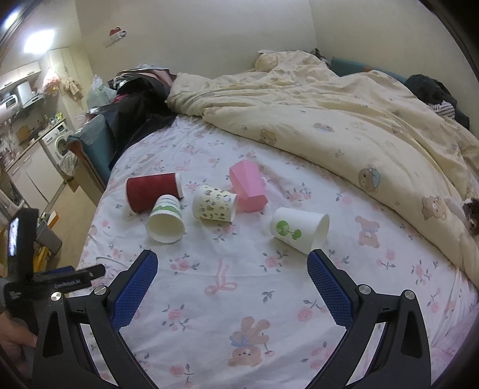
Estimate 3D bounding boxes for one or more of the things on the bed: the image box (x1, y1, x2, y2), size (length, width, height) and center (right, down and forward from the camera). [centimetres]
1. white paper cup: [270, 207, 329, 255], [9.1, 6.0, 7.0], [9.1, 5.9, 27.1] cm
2. white paper cup: [146, 194, 185, 243], [8.4, 6.4, 6.4], [-12.9, 4.6, 32.7] cm
3. white paper cup: [192, 185, 238, 222], [7.6, 4.5, 6.0], [-4.1, 2.6, 33.6] cm
4. pink plastic cup: [230, 160, 268, 212], [8.9, 5.8, 5.4], [1.7, -1.4, 37.1] cm

